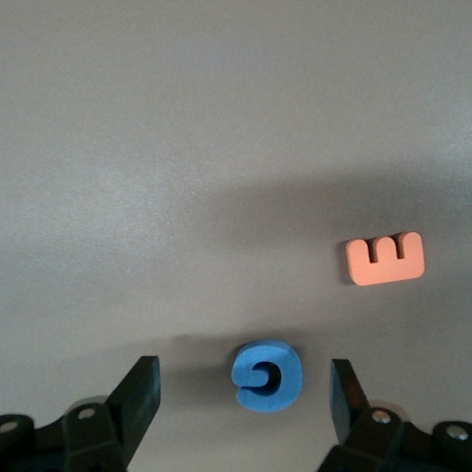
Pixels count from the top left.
<question>Tell me the width of the small blue letter in the real world. Measure in cm. Just the number.</question>
<answer>3.2</answer>
